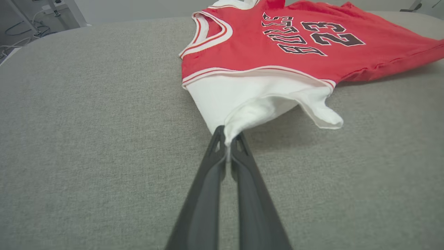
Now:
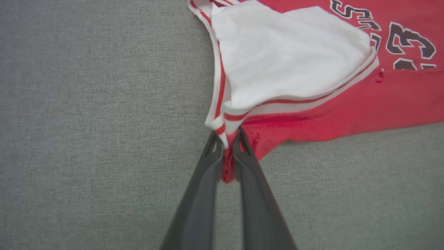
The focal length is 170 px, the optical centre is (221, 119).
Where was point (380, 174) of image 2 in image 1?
[398, 186]
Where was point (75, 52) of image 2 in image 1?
[109, 111]
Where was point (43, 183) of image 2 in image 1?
[74, 232]
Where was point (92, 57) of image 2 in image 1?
[124, 114]
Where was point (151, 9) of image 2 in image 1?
[169, 75]
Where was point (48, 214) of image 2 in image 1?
out of view
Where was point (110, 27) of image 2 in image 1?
[138, 90]
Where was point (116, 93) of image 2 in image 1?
[145, 141]
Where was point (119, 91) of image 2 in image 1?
[147, 139]
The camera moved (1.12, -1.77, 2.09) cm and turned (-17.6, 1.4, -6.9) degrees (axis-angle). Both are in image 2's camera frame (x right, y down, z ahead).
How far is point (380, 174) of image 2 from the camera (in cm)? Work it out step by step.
Same point in image 1: (398, 186)
Lens distortion: too large to triangulate
Depth: about 15.7 cm
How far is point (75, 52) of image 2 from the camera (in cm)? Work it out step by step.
Same point in image 1: (109, 111)
Lens distortion: too large to triangulate
Depth: about 15.7 cm
